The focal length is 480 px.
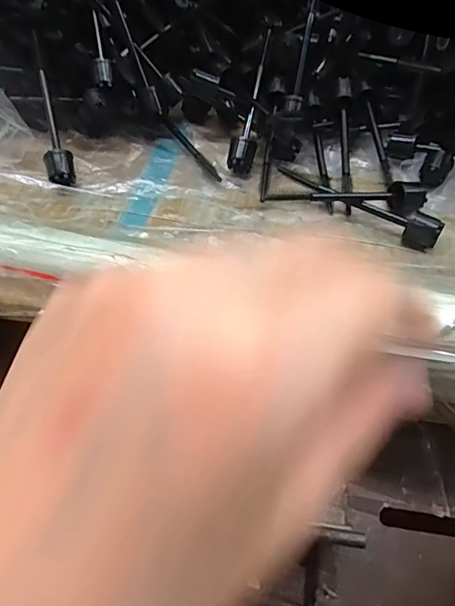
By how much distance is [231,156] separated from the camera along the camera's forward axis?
10.37 inches

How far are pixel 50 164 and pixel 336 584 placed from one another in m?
0.253

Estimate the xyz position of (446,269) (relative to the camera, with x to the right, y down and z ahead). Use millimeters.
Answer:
(102, -16, 221)

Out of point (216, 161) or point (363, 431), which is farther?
point (216, 161)

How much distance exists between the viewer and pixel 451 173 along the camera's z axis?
10.28 inches

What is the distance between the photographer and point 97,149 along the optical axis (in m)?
0.282

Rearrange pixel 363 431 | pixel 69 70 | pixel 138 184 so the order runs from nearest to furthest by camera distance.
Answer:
pixel 363 431
pixel 138 184
pixel 69 70

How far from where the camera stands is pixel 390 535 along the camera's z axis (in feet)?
0.766

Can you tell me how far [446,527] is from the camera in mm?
234

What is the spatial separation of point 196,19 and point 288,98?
8.1 cm

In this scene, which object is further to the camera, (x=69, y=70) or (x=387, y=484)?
(x=69, y=70)

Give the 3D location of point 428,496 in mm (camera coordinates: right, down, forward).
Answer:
(101, 97, 238)

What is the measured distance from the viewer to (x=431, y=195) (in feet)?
0.833

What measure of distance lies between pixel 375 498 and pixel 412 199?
0.502ft

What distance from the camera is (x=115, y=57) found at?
27.3 cm

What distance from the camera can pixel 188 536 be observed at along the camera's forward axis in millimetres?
73

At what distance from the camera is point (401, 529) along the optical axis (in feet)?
0.771

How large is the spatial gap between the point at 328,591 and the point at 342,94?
0.260m

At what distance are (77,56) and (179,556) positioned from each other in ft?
0.942

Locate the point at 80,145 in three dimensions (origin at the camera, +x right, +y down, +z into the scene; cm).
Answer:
(-8.8, -9.3, 28.2)

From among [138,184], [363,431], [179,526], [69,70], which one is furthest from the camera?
[69,70]

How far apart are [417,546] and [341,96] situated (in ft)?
0.792
